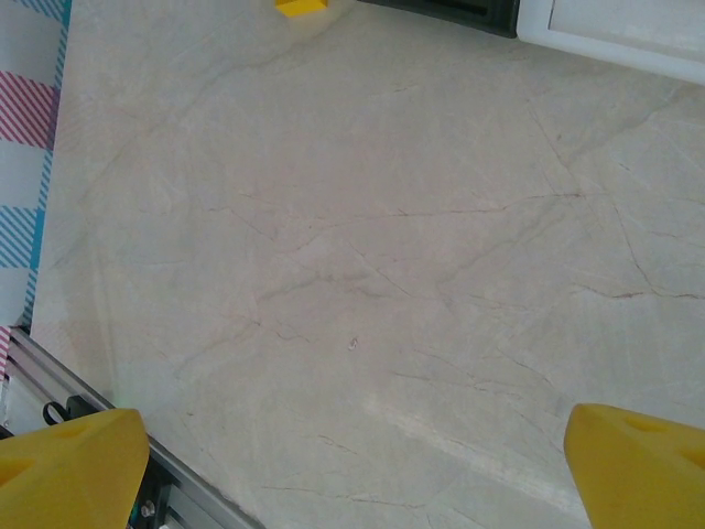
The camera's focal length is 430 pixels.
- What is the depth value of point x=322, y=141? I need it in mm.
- About 310 mm
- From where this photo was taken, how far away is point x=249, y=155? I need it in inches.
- About 13.9 in
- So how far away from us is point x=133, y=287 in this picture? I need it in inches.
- About 17.5 in
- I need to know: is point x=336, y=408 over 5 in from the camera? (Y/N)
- Y
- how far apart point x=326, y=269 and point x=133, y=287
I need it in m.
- About 0.251 m
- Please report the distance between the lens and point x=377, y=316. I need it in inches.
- About 11.0 in
